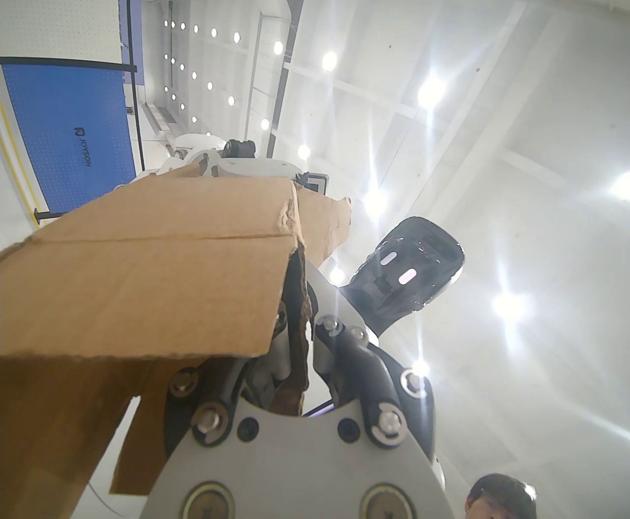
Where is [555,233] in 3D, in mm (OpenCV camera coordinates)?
(2724, -330, 2334)

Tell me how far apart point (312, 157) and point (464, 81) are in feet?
9.413

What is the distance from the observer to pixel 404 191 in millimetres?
3912

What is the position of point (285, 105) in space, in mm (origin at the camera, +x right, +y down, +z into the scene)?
(-344, -3522, 5137)

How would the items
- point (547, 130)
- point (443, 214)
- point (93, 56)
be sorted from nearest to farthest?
1. point (93, 56)
2. point (547, 130)
3. point (443, 214)

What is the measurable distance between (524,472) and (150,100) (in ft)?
39.154

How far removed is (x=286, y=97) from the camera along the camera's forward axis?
5.068 m

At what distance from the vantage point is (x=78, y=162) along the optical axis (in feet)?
7.113

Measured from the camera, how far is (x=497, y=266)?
280.0 centimetres

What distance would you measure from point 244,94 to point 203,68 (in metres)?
1.944

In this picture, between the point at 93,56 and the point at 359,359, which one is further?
the point at 93,56

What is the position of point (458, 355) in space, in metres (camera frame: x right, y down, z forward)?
(2.327, 1.345, 3.373)

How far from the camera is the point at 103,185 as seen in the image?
7.840 ft

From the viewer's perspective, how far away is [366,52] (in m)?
3.687

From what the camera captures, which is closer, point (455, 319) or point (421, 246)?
point (421, 246)

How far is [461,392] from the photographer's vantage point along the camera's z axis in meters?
3.467

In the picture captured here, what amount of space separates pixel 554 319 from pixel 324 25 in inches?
226.28

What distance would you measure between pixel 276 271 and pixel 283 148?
615.0 cm

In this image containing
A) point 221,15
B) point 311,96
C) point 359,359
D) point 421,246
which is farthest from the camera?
point 221,15

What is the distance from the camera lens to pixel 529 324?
2674 millimetres

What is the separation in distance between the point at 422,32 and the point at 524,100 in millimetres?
1860

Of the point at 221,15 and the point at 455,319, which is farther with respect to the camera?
the point at 221,15

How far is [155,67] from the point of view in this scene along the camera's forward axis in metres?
6.376
